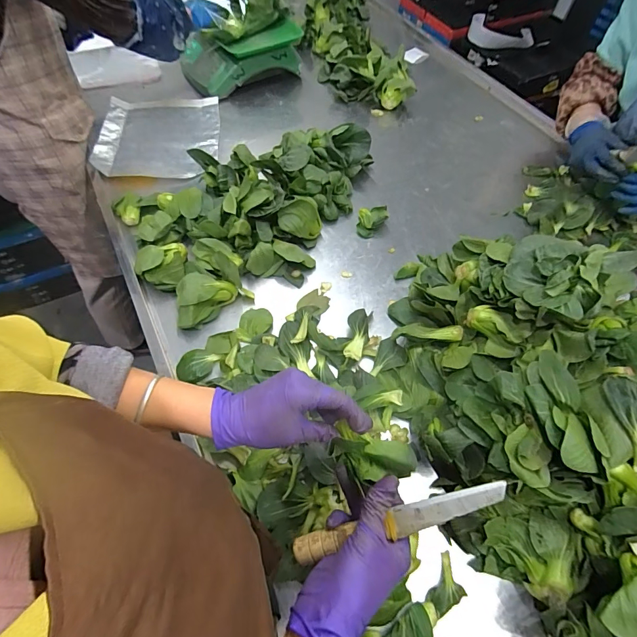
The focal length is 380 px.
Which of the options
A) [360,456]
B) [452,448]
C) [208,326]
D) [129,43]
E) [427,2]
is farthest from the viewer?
[427,2]

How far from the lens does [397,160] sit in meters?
0.919

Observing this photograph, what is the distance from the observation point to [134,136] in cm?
91.6

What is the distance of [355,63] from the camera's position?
1041mm

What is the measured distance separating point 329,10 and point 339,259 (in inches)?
39.03

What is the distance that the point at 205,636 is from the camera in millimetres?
217

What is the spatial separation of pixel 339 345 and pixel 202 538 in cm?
40.3

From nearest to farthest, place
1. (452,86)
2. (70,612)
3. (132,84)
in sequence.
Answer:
(70,612), (132,84), (452,86)

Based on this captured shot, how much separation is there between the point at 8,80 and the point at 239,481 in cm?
79.9

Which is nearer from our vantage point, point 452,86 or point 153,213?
point 153,213

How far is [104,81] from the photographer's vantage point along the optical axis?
1.022 metres

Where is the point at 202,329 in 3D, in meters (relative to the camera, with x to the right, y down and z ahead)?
(-0.200, 0.020, 0.657)

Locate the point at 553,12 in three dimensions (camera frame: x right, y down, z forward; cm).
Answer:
(108.4, -141.4, 176.0)

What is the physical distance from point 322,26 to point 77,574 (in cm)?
141.3

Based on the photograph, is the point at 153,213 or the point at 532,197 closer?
the point at 153,213

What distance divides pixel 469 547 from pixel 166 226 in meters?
0.694

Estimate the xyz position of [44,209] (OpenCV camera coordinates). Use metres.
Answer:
(-0.616, -0.245, 0.858)

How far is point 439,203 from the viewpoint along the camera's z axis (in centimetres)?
84.3

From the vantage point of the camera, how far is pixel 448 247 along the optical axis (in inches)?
29.92

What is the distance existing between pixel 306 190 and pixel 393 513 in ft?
2.013

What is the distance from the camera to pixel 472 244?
25.90 inches

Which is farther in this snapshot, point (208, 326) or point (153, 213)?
point (153, 213)

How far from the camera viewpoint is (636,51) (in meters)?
0.751
